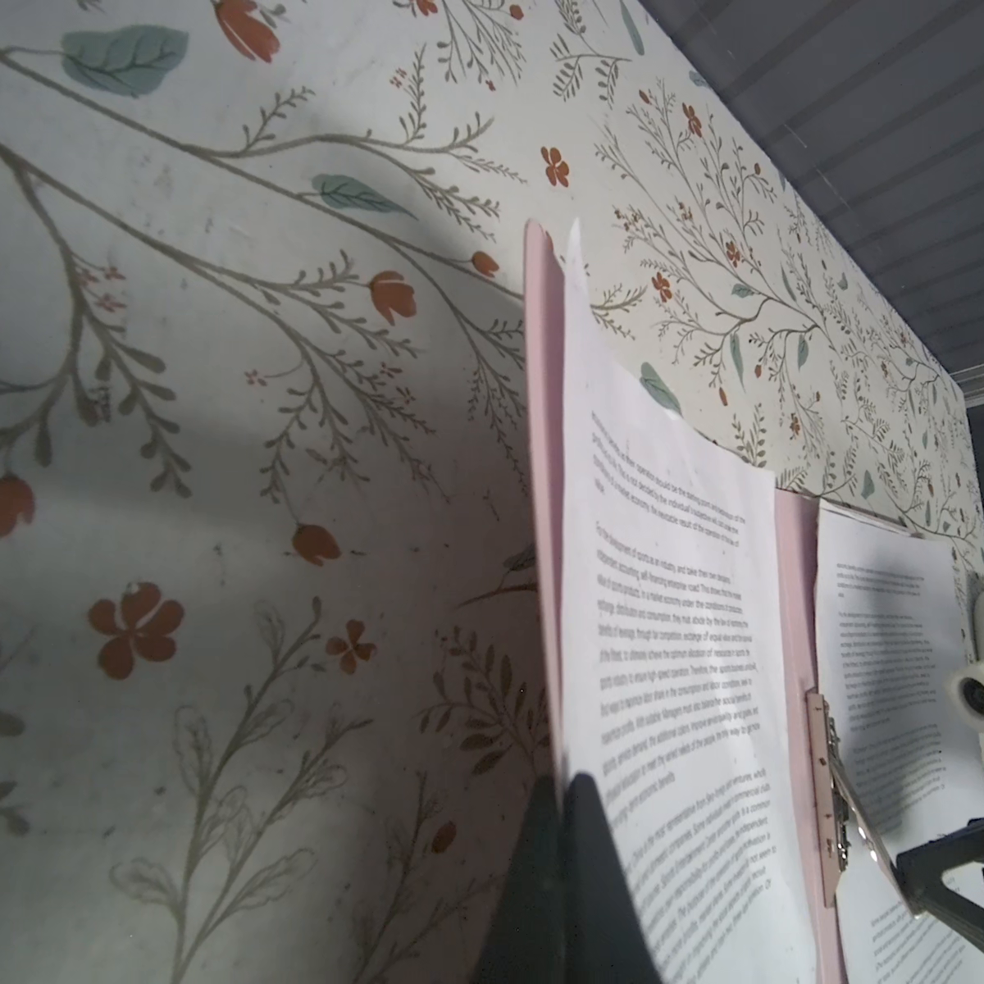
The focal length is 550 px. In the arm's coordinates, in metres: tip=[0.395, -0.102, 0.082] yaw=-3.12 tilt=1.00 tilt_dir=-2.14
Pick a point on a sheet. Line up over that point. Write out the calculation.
Sheet: at (891, 650)
Spot straight below the gripper: (382, 769)
Gap right in the picture ≈ 0.338 m
Gap up in the picture ≈ 0.036 m
Picture right, in the arm's axes = (cos(yaw), sin(yaw)) = (cos(-3.12), sin(-3.12)) = (-1.000, -0.022)
Picture up, in the arm's axes = (-sin(yaw), cos(yaw)) = (0.022, -1.000)
Move = gap right * picture right + gap up * picture up = 0.338 * (-1.000, -0.022) + 0.036 * (0.022, -1.000) = (-0.337, -0.043) m
Target = tip + move = (0.395, -0.102) + (-0.337, -0.043) = (0.058, -0.145) m
Distance to move = sqrt((-0.337)^2 + (-0.043)^2) = 0.340 m
Lined up to begin with (within 0.02 m)? 0.340 >= 0.02, so no
